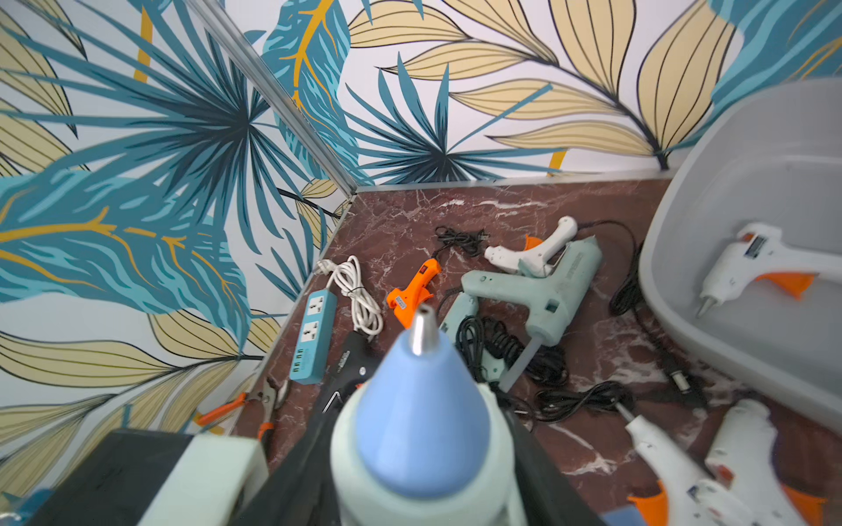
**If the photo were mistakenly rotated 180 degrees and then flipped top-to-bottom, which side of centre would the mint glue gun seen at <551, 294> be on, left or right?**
left

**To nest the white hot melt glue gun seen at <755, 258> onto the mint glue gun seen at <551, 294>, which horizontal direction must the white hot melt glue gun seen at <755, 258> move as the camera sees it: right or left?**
left

